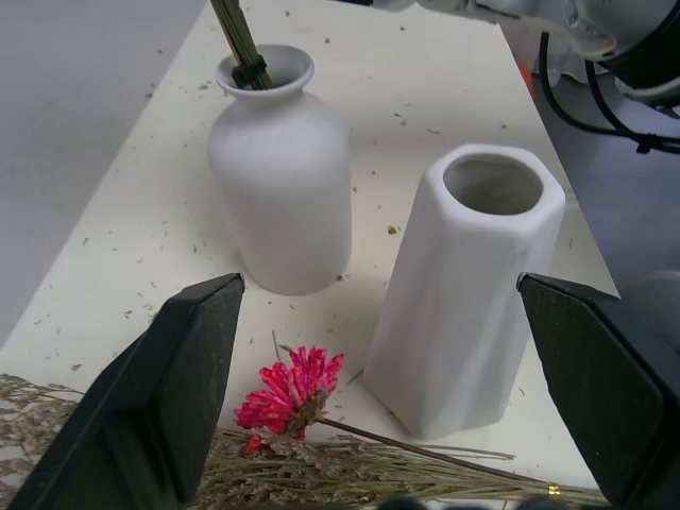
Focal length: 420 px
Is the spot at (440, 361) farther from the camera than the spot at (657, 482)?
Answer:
yep
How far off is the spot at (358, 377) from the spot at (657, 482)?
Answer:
183 mm or so.
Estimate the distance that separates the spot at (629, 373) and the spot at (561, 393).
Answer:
I get 23 mm.
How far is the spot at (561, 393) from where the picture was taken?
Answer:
The camera is 86 mm from the spot at (561, 393).
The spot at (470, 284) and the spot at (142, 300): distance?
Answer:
roughly 226 mm
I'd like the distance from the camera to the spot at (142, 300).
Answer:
Depth: 278 mm.
